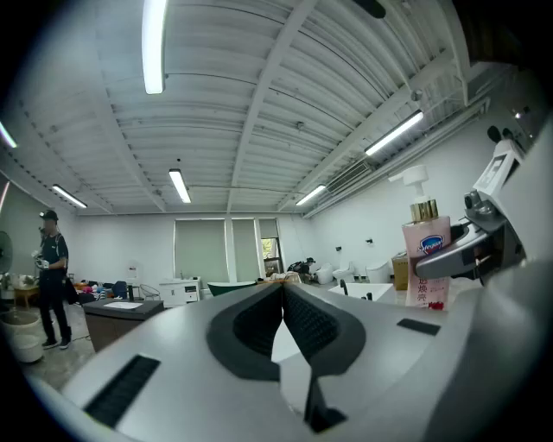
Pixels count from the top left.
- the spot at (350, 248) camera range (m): 3.57
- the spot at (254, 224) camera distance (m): 4.23
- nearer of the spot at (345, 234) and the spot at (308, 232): spot at (345, 234)
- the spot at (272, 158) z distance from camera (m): 2.24
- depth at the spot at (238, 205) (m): 3.89
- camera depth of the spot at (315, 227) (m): 4.82
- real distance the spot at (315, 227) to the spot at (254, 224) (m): 2.27
